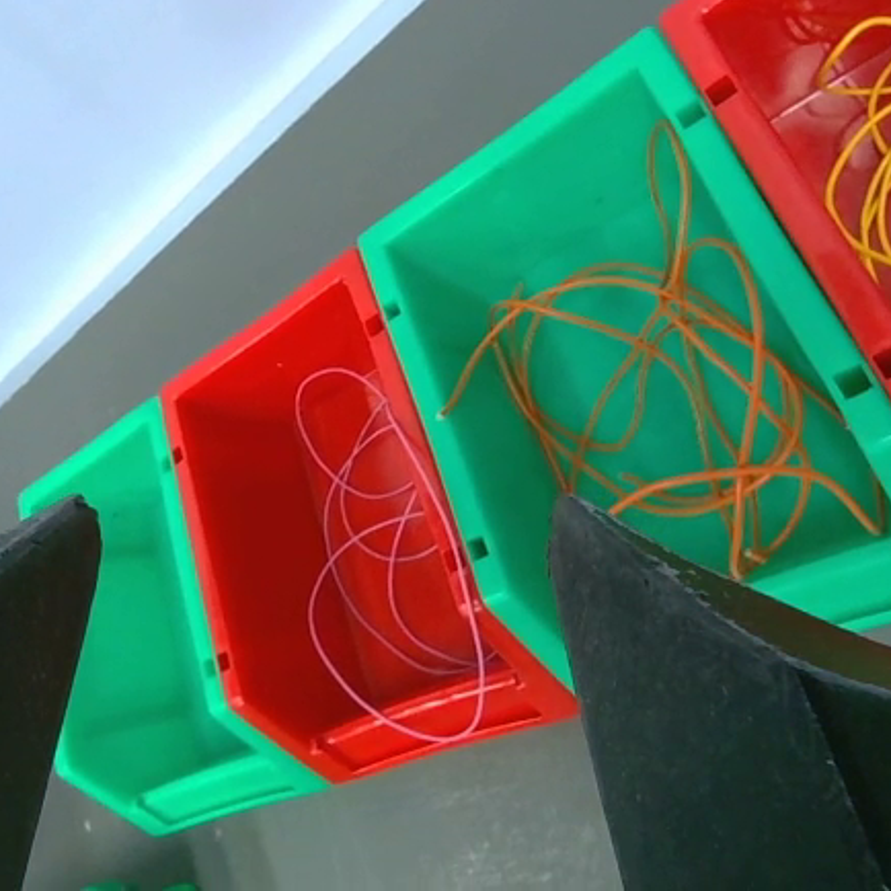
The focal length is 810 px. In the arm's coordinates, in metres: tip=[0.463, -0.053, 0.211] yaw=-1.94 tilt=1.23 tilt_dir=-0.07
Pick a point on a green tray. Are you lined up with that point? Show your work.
Green tray: pixel (551, 202)
Going straight down, the gripper lands at: (660, 562)
Gap right in the picture ~ -0.012 m
Gap up in the picture ~ 0.129 m
Picture right, in the arm's axes = (cos(yaw), sin(yaw)) = (cos(-1.94), sin(-1.94)) = (-0.361, -0.933)
Picture up, in the arm's axes = (-sin(yaw), cos(yaw)) = (0.933, -0.361)
Move = gap right * picture right + gap up * picture up = -0.012 * (-0.361, -0.933) + 0.129 * (0.933, -0.361) = (0.125, -0.035) m
Goal = tip + move = (0.463, -0.053) + (0.125, -0.035) = (0.588, -0.088) m
Length of the move = sqrt(0.125**2 + (-0.035)**2) = 0.130 m
Lined up (within 0.02 m)? 0.130 >= 0.02, so no
